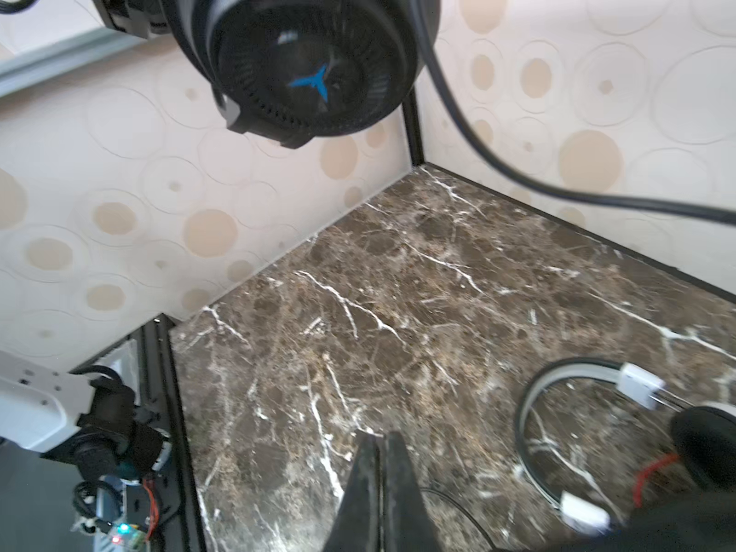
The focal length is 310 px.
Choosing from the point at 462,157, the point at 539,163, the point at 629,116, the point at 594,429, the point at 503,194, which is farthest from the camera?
the point at 462,157

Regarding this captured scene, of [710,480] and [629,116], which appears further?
[629,116]

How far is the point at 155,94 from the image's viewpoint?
1.739 feet

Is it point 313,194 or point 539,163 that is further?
point 313,194

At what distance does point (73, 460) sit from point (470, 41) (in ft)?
2.714

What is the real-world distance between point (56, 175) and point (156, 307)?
28.2cm

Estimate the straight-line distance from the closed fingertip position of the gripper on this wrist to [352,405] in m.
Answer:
0.377

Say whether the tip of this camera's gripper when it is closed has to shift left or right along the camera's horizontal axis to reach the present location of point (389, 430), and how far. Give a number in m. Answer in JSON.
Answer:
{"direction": "right", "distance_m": 0.026}

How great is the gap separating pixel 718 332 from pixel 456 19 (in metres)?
0.613

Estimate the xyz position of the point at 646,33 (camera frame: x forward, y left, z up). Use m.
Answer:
(0.358, -0.341, 0.277)

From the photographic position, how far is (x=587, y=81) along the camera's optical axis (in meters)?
0.439

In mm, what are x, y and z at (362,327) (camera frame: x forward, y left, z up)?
(532, 8, -82)

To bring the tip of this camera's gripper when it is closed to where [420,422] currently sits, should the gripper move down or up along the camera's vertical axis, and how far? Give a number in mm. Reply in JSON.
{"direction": "down", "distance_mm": 131}

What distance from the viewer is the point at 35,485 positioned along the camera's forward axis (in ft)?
1.663

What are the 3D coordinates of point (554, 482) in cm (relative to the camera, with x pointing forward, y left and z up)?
(32.9, -20.3, -20.9)

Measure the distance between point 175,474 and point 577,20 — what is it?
2.665 ft

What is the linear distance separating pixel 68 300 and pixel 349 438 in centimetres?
58.8

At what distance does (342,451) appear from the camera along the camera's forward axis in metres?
0.413

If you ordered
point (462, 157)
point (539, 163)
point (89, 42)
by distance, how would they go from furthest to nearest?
1. point (462, 157)
2. point (539, 163)
3. point (89, 42)

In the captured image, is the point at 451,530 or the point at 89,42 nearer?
the point at 451,530

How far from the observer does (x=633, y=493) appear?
0.306 meters

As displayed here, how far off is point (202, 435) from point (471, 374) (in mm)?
413

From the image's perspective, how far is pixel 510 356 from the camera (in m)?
0.428

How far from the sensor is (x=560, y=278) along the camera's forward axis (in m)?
0.485

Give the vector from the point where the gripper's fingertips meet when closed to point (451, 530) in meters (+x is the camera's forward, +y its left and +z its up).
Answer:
(0.235, -0.087, -0.205)

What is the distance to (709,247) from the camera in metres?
0.417

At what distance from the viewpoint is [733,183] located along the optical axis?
0.364 meters
